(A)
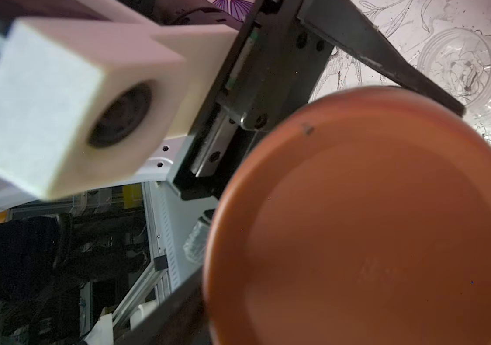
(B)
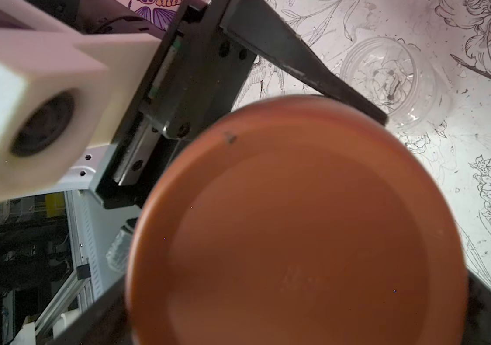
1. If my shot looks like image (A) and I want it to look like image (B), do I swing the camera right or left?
Right.
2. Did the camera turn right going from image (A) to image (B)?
Yes.
